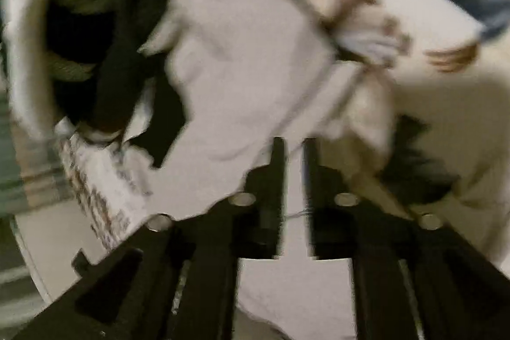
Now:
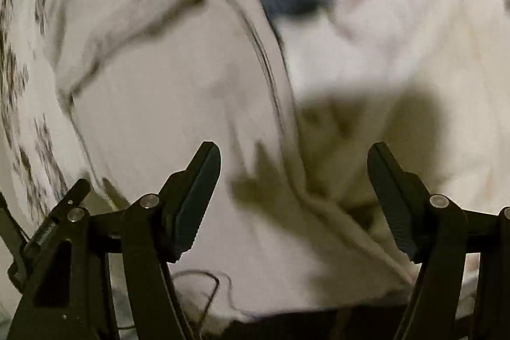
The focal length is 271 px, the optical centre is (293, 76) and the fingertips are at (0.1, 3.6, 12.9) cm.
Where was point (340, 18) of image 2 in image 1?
[463, 192]
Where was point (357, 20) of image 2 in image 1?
[479, 191]
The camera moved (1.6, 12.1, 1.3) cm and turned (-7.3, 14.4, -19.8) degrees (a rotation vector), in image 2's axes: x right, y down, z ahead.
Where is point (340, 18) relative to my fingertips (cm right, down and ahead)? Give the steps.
Match in image 1: (463, 192)
Lens distortion: too large to triangulate
Depth ≈ 15.9 cm
Right of the camera = (x - centre x) * depth / focal length = (340 - 293) * 15.9 / 271 = 2.8 cm
Down from the camera = (y - centre y) * depth / focal length = (18 - 76) * 15.9 / 271 = -3.4 cm
Offset = (right, down, depth) - fingertips = (2.8, -3.4, 15.9) - (0.1, 3.6, 12.9) = (2.7, -7.0, 3.0) cm
Between the fingers? no
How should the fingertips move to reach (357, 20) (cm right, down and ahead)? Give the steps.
Match in image 1: (479, 191)
Lens distortion: too large to triangulate
Depth ≈ 15.5 cm
Right of the camera ≈ 3.8 cm
Down from the camera ≈ -3.3 cm
Offset = (right, down, depth) - fingertips = (3.8, -3.3, 15.5) - (0.1, 3.6, 12.9) = (3.7, -6.9, 2.6) cm
Between the fingers? no
